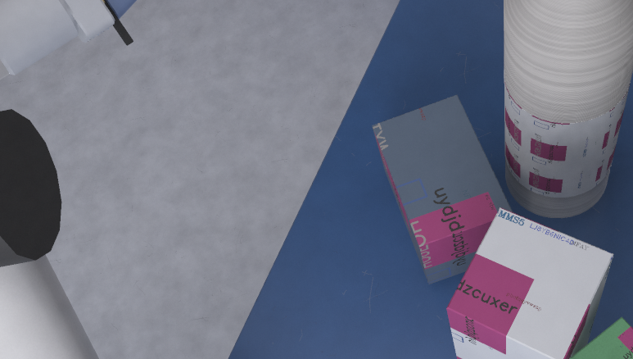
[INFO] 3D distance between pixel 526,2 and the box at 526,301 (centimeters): 18.3
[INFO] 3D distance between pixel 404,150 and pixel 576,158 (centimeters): 13.6
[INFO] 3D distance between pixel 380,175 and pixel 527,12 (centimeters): 28.0
